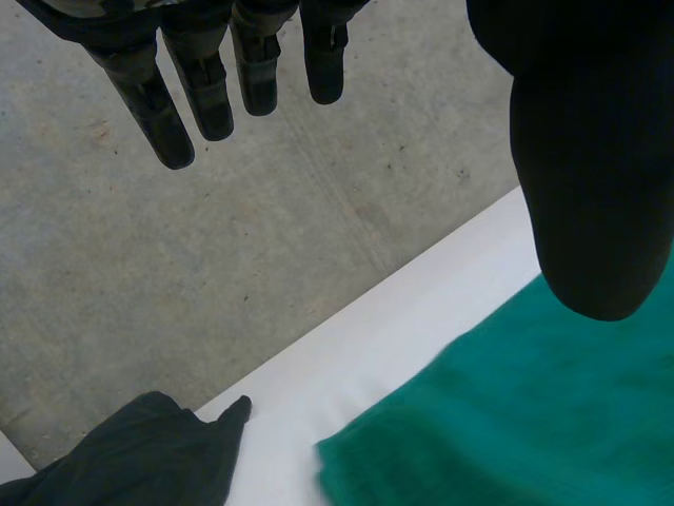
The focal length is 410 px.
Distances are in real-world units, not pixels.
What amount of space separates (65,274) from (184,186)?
0.202m

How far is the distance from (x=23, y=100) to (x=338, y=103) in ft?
1.431

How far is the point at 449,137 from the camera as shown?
70.9 cm

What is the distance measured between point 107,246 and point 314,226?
0.979 ft

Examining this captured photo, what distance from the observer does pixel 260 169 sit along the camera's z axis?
63.0 centimetres

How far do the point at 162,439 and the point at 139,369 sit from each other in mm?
220

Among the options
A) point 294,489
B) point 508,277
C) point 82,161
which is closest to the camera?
point 294,489

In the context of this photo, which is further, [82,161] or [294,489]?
[82,161]

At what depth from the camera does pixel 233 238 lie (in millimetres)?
623

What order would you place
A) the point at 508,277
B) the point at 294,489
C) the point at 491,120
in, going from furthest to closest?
the point at 491,120 > the point at 508,277 > the point at 294,489

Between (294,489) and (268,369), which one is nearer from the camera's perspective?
(294,489)

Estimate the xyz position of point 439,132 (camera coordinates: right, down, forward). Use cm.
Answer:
(17.3, -21.2, 70.4)

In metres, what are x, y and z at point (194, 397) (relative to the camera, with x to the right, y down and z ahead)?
(-0.215, 0.212, 0.616)

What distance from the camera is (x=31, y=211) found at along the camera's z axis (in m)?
0.554

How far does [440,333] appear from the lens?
39.6 centimetres

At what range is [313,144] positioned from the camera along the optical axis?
0.650m

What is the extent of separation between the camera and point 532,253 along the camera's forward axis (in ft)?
1.446

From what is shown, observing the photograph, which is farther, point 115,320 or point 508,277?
point 115,320

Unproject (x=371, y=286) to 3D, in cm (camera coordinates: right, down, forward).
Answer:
(5.5, 4.9, 68.2)

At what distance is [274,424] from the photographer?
1.376 ft

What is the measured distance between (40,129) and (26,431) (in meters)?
0.413

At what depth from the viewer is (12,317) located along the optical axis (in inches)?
21.78

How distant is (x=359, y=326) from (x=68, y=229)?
42.1cm
